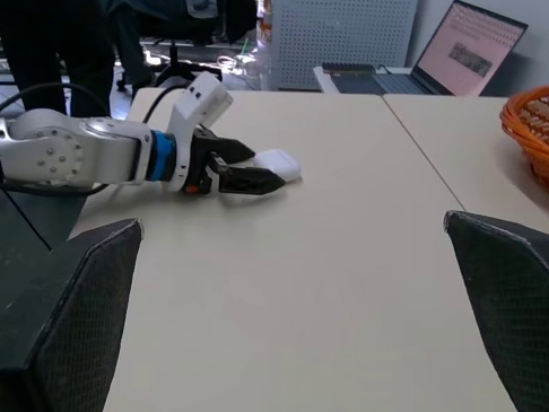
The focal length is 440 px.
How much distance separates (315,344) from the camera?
1.000 feet

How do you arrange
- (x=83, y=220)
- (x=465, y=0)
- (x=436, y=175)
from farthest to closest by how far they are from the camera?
(x=465, y=0) → (x=436, y=175) → (x=83, y=220)

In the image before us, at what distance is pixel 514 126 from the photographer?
0.456 meters

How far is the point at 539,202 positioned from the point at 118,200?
0.425 meters

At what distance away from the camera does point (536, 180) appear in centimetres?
49.4

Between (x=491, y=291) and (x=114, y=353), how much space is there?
7.5 cm

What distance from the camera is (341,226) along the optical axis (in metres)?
0.414

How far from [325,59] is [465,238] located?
4.754 ft

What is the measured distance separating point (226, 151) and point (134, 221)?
1.088 feet

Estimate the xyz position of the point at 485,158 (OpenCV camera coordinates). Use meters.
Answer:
(0.251, -0.057, 0.530)

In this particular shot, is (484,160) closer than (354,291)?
No

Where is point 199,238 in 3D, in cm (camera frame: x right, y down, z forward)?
(-6.5, 2.8, 38.5)

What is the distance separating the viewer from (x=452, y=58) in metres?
1.049

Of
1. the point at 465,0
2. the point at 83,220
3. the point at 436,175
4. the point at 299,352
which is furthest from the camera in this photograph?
the point at 465,0

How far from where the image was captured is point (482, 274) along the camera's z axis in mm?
91

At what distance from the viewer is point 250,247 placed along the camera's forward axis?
0.381 meters

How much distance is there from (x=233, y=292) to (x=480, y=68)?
862 millimetres

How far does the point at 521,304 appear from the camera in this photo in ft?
0.257

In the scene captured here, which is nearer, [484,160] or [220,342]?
[220,342]

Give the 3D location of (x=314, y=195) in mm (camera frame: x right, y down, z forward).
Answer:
(40, -10, 450)

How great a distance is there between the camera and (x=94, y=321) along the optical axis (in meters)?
0.075

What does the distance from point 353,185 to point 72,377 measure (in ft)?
1.384

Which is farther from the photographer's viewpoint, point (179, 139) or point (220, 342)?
point (179, 139)
